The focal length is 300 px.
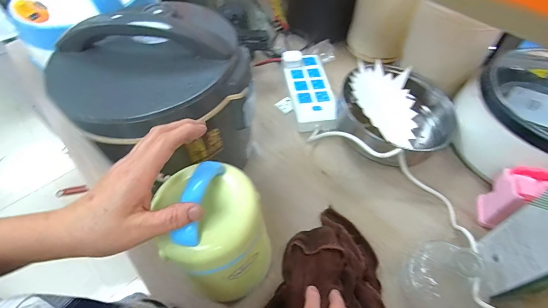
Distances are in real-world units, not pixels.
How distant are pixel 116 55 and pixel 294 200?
14.73 inches

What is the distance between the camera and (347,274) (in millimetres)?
459

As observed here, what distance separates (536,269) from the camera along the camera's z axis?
342 mm

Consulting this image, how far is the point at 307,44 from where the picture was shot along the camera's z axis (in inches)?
31.51

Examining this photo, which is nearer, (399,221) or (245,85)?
(245,85)

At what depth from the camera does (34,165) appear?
5.938 ft

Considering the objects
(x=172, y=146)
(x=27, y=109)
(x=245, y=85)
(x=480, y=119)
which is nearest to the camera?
(x=172, y=146)

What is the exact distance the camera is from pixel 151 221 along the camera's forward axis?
266 millimetres

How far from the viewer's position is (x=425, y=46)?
2.174 ft

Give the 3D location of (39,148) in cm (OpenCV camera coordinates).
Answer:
(-139.1, -3.0, 180.0)

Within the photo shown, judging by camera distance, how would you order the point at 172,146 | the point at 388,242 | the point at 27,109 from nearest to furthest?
the point at 172,146 < the point at 388,242 < the point at 27,109

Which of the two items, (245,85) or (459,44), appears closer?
(245,85)

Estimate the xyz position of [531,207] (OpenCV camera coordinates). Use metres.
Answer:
(0.297, 0.061, 0.350)

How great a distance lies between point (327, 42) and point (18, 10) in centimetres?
65.9

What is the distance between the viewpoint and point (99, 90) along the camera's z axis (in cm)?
42.6

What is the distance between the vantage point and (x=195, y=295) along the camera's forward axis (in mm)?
479

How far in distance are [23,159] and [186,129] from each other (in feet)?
6.679

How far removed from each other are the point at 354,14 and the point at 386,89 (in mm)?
253

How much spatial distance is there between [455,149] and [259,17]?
1.970 ft

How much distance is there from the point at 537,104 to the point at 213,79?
61.6 centimetres

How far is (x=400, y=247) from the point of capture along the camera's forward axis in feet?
1.645

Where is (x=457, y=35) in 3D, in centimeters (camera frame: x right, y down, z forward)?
(37.7, -24.2, 62.1)

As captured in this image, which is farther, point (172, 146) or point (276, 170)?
point (276, 170)
